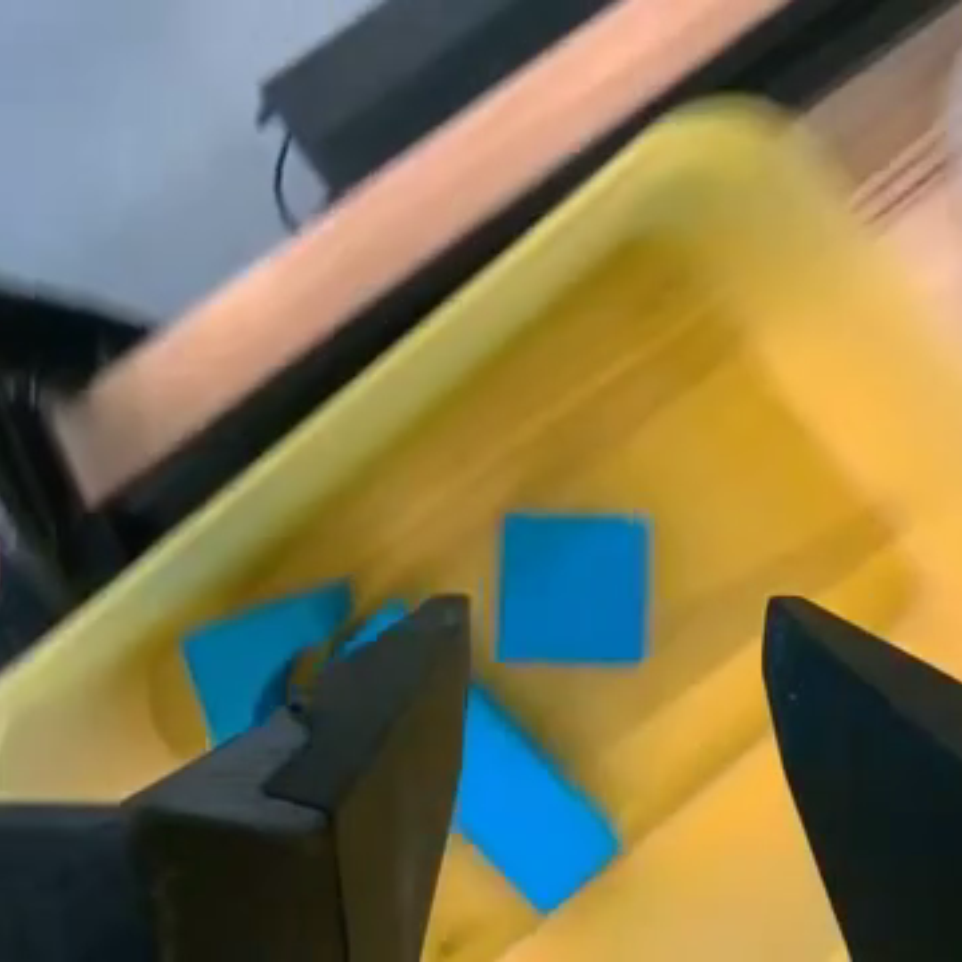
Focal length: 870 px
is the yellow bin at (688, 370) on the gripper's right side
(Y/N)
Y.
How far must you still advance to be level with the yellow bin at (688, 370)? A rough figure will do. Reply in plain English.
The forward offset of the yellow bin at (688, 370) from the gripper's fingertips along the gripper's pointing direction is 0.10 m.
